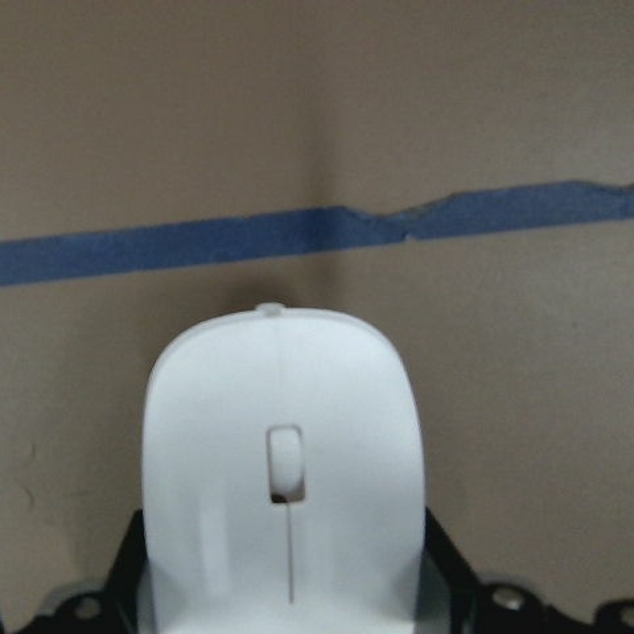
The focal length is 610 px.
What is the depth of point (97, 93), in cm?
12.4
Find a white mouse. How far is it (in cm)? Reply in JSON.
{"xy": [285, 478], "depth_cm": 12.6}
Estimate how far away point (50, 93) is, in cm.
12.3
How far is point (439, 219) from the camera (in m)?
0.137
